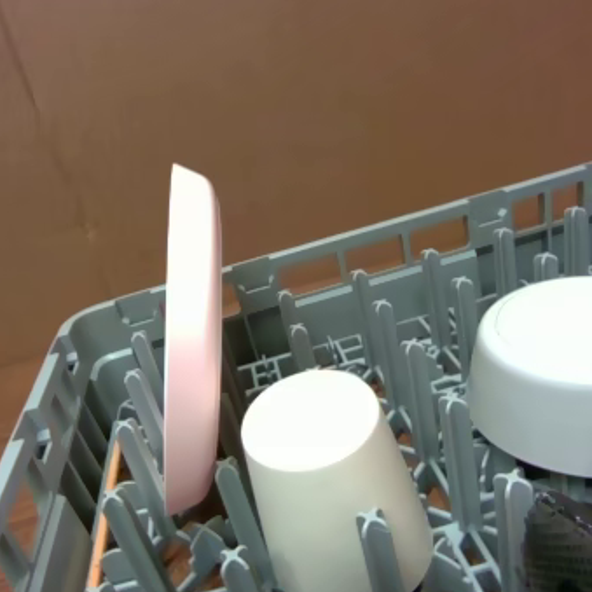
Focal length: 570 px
The forward offset of the plate at (192,316) from the gripper's fingertips along the gripper's axis is 134 mm.
With respect to the gripper tips, the lateral displacement of the plate at (192,316) is 24 mm to the left.
